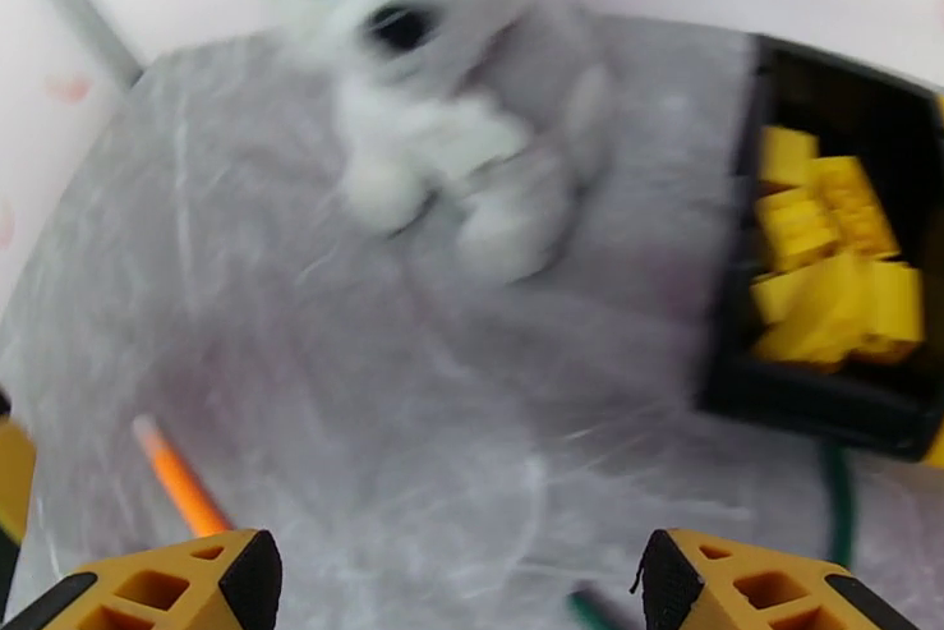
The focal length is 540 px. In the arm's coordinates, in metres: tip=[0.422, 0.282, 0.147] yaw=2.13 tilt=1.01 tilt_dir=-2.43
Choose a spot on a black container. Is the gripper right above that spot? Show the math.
Black container: at (825, 404)
Where the gripper would land: (539, 564)
Error right in the image ≈ 0.124 m
Error up in the image ≈ 0.043 m
Image right, in the arm's axes = (cos(yaw), sin(yaw)) = (cos(2.13), sin(2.13)) = (-0.531, 0.848)
Image up, in the arm's axes = (-sin(yaw), cos(yaw)) = (-0.848, -0.531)
Move = error right · image right + error up · image up = 0.124 · (-0.531, 0.848) + 0.043 · (-0.848, -0.531) = (-0.102, 0.082) m
New position = tip + move = (0.422, 0.282) + (-0.102, 0.082) = (0.320, 0.364) m
Distance to move = √((-0.102)² + 0.082²) = 0.131 m
Lined up (within 0.02 m)? 0.131 ≥ 0.02, so no
